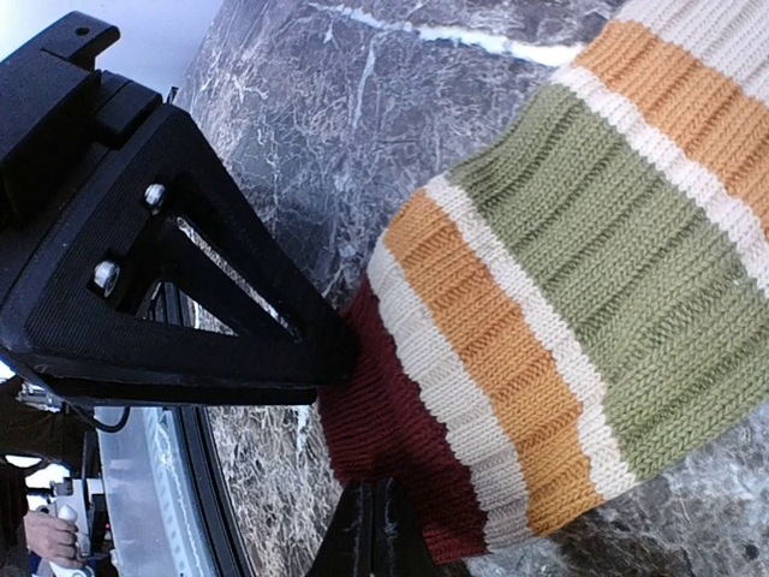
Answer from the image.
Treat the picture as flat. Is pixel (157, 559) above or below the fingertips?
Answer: Below.
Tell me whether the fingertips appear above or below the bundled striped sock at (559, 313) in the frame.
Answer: Below.
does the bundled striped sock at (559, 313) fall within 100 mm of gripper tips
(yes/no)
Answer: Yes.
